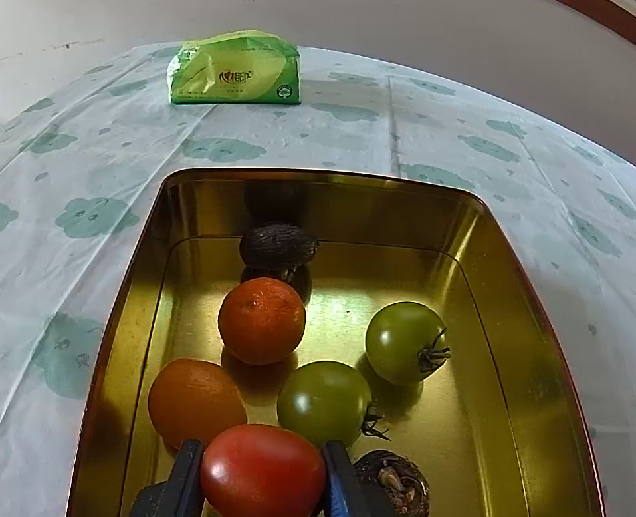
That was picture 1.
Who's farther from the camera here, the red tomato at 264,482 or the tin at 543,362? tin
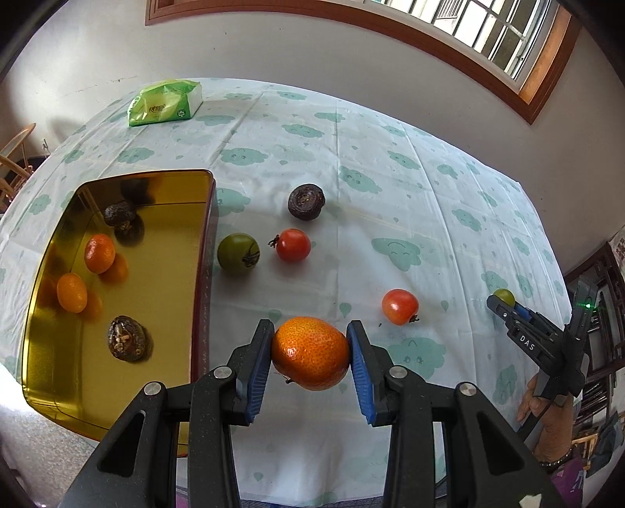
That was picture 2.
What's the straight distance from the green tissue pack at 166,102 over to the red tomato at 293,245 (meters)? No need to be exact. 0.37
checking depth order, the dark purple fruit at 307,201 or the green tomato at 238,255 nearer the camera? green tomato
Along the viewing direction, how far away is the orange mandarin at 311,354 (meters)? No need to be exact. 0.09
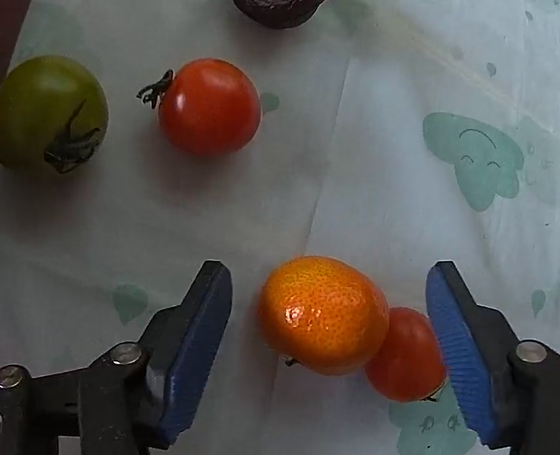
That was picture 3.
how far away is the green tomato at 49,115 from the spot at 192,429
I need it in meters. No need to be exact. 0.11
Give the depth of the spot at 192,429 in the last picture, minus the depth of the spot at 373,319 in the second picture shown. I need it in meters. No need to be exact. -0.08
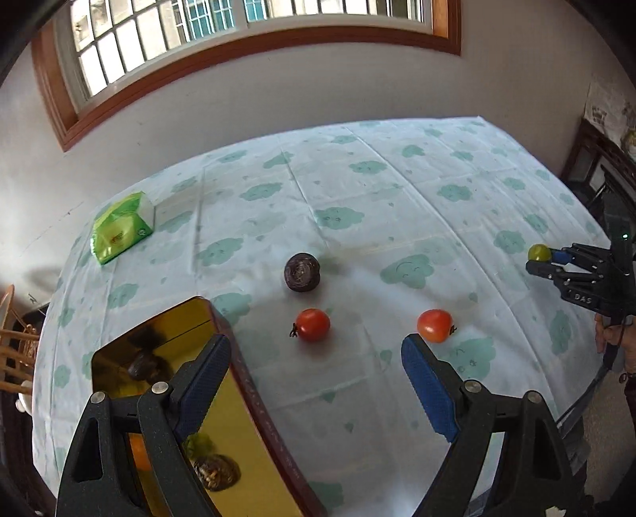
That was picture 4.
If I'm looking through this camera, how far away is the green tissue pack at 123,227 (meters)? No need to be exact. 0.32
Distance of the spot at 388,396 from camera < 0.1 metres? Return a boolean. False
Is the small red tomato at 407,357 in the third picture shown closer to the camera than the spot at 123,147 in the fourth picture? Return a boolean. True
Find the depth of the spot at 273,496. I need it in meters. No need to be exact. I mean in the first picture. 0.08
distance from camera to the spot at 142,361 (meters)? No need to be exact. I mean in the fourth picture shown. 0.20
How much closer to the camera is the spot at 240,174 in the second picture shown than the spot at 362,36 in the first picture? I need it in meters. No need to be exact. 0.50
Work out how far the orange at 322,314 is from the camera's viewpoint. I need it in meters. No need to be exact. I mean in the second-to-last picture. 0.11
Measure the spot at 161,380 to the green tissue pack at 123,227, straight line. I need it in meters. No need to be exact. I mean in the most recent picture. 0.28
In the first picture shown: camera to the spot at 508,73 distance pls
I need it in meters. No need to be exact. 0.75
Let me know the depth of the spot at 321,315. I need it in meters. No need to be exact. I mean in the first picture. 0.21
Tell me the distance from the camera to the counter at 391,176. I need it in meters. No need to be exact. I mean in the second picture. 0.35
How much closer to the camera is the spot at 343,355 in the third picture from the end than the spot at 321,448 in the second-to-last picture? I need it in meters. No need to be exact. 0.05
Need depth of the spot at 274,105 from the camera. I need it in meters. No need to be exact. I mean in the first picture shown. 0.41
